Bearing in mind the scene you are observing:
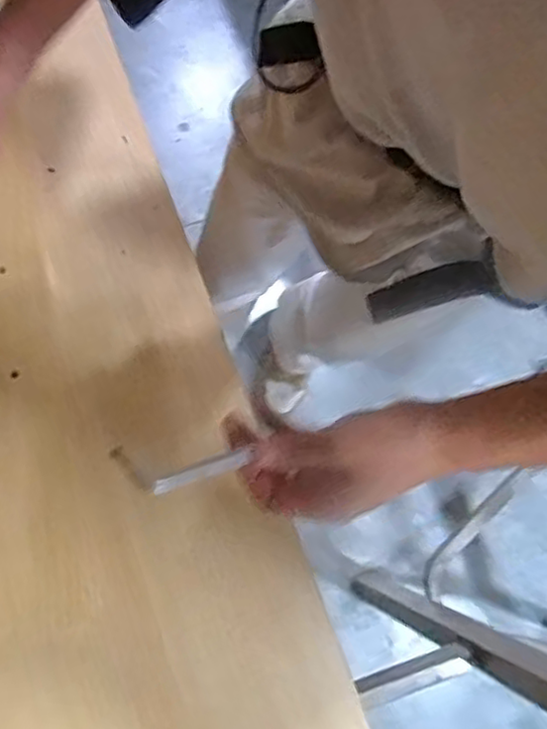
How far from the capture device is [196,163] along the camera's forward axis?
4.406 ft

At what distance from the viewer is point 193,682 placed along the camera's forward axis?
0.539 meters

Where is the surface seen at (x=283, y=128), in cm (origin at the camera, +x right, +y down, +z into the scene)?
(0.5, -19.8, 51.3)

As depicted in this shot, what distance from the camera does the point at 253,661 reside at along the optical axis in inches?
21.91

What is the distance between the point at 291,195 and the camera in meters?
0.567

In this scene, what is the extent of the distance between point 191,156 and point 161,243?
2.755 ft

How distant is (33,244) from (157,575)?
0.304 meters

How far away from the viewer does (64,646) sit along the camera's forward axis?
0.511 metres

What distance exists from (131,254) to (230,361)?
13.5 centimetres

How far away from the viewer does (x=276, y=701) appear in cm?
55.6

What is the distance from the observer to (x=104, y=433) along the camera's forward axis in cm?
53.7

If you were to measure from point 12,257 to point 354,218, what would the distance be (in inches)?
12.06

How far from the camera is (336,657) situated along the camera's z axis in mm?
576

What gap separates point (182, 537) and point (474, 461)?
24.9 centimetres

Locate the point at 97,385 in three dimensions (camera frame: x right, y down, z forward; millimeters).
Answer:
(-158, 16, 546)

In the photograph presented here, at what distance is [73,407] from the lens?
0.534 m

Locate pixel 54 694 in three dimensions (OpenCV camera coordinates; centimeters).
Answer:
(-17.5, 24.8, 50.9)
